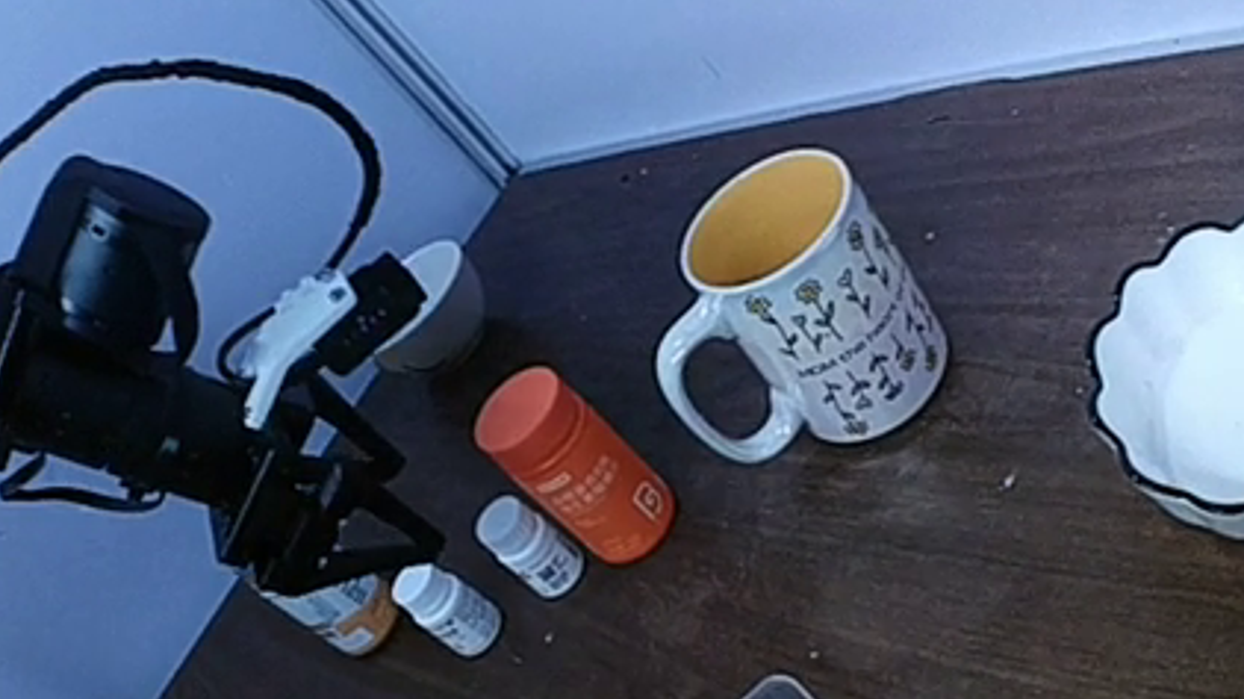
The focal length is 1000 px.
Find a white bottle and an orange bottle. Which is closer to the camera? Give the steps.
White bottle: at (517, 532), depth ≈ 51.3 cm
Orange bottle: at (537, 426), depth ≈ 46.5 cm
Comparison: 46.5 < 51.3
Closer to the camera: orange bottle
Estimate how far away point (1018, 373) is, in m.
0.420
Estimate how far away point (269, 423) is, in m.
0.425
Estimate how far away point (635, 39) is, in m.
0.773
